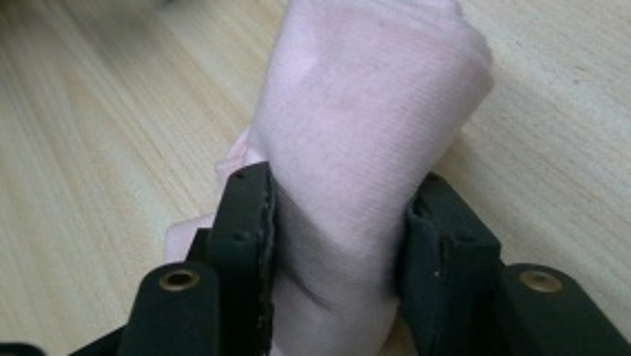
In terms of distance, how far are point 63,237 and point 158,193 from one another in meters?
0.036

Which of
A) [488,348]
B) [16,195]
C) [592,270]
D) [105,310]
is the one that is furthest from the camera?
[16,195]

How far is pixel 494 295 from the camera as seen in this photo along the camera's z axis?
6.8cm

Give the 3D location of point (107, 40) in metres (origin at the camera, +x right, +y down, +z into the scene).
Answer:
(-0.073, -0.048, 0.165)

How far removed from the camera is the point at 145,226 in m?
0.137

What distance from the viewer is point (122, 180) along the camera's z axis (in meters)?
0.145

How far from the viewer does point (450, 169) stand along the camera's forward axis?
115 mm

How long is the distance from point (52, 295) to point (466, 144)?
0.411ft

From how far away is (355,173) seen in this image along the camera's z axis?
81 mm

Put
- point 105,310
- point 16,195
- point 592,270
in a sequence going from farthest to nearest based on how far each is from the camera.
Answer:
1. point 16,195
2. point 105,310
3. point 592,270

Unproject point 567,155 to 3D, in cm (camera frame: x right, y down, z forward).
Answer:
(5.5, -0.5, 10.8)

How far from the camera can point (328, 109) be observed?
3.30 inches

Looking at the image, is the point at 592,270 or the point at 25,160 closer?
the point at 592,270

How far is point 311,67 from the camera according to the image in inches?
3.46

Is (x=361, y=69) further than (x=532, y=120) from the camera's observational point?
No

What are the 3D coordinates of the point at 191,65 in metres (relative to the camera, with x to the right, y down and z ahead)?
(-0.039, -0.036, 0.149)

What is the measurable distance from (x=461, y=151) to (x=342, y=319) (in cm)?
5.3

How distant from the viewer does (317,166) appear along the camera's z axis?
0.277 feet

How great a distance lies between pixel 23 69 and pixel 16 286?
0.082 m

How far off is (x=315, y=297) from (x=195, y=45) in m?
0.100

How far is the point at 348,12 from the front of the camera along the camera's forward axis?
3.31 inches

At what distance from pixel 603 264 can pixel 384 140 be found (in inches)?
2.21

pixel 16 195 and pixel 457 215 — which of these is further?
pixel 16 195
